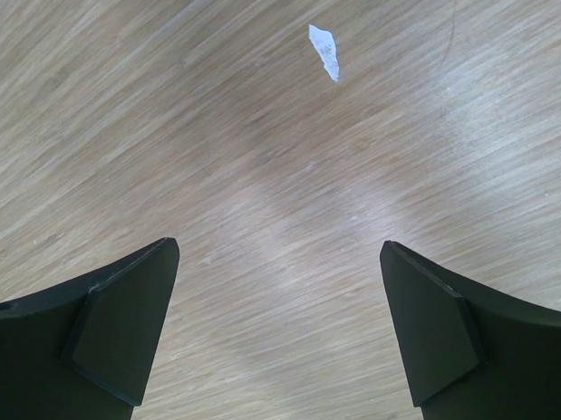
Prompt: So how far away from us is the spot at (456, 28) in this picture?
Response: That's 6.5in.

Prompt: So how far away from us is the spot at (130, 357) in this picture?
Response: That's 4.2in.

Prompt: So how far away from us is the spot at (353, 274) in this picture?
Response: That's 9.1in.

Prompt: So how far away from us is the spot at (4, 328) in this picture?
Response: That's 2.3in.

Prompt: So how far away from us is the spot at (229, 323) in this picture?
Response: That's 10.4in.

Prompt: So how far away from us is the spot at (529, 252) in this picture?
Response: That's 8.1in.

